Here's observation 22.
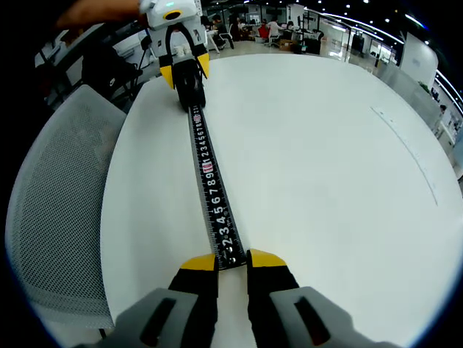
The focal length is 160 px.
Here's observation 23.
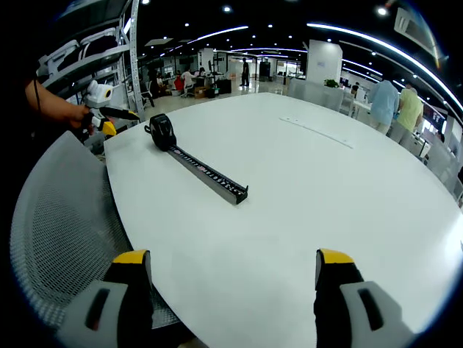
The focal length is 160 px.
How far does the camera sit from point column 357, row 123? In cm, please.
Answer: 68.9 cm
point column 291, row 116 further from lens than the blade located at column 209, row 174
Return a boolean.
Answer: true
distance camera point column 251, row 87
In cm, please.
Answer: 471.5 cm
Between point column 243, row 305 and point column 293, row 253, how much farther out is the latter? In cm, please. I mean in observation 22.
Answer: 2.2 cm
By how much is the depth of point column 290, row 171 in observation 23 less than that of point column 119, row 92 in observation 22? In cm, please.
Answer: 46.5 cm
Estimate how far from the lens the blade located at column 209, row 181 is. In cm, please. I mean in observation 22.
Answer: 16.2 cm
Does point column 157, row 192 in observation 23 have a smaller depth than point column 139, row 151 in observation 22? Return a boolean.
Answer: false
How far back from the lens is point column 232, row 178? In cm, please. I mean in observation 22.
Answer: 17.1 cm
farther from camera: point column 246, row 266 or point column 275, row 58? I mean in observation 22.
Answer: point column 275, row 58
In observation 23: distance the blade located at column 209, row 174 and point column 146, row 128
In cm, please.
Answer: 40.9 cm
